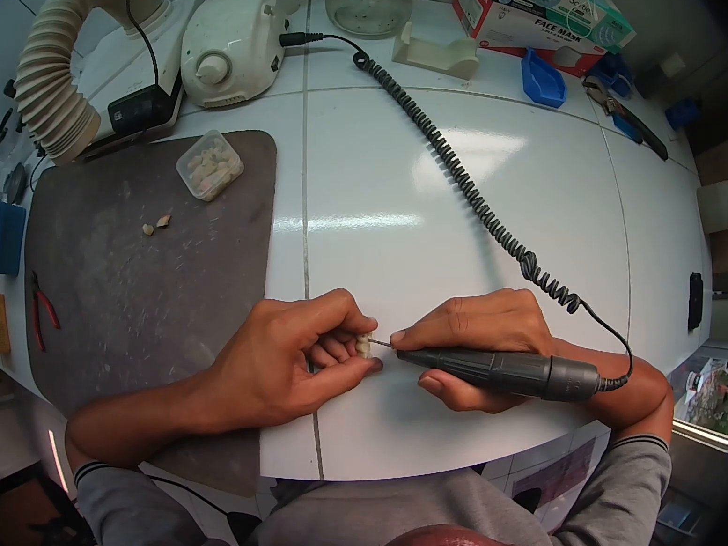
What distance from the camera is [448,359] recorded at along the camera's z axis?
0.584 feet

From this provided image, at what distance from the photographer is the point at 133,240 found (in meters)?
0.231

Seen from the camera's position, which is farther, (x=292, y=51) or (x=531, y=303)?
(x=292, y=51)

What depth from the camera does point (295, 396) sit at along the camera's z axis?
17.7cm

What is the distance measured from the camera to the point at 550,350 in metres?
0.170

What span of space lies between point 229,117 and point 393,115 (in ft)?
0.555

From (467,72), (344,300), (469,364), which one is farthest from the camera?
(467,72)

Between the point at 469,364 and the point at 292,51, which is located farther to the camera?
the point at 292,51

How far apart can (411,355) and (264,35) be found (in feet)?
1.019

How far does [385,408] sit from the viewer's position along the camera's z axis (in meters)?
0.237

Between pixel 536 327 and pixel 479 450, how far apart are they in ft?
0.545

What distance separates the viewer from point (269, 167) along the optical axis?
238mm

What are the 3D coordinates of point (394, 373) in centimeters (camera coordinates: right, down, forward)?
(2.6, 8.6, 23.6)

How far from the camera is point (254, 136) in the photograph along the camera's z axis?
241mm

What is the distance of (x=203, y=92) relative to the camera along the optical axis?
209 mm

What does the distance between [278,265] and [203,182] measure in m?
0.109

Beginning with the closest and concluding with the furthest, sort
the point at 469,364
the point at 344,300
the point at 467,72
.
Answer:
the point at 469,364 → the point at 344,300 → the point at 467,72

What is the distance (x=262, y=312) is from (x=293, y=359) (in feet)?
0.124

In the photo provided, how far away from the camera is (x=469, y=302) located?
0.620 feet

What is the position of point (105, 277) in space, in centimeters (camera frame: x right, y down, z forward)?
(-29.4, 0.7, 22.9)

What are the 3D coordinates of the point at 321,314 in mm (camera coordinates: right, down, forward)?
(-27, 26, 180)

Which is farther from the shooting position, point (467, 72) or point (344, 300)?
point (467, 72)

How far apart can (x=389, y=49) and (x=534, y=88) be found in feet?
0.582
